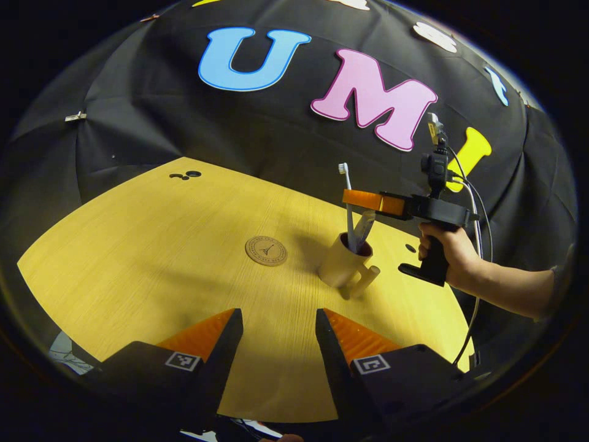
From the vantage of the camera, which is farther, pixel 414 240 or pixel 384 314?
pixel 414 240

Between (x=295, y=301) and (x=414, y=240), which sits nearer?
(x=295, y=301)

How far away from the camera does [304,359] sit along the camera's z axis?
21.5 centimetres

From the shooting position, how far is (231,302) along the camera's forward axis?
263 millimetres

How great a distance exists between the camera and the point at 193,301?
238 millimetres

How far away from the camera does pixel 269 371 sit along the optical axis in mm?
184

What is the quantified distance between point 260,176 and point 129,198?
461 mm

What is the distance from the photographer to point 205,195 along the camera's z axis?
493 mm

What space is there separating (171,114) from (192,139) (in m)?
0.141

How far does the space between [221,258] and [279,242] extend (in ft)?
0.471

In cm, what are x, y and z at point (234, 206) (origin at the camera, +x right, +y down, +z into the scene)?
(-15.7, -4.4, 49.7)

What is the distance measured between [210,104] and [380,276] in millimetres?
763

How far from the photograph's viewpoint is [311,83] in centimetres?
43.3

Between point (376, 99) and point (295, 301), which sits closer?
point (295, 301)

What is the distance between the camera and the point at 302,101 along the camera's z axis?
0.479 metres

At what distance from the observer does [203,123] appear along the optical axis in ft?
1.765

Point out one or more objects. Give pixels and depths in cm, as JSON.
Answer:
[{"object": "cup", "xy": [341, 265], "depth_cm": 34.3}, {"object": "coaster", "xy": [265, 250], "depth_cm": 39.5}, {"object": "toothpaste", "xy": [364, 222], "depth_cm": 32.3}]

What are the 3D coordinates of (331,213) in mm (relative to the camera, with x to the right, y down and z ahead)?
(124, -27, 658)
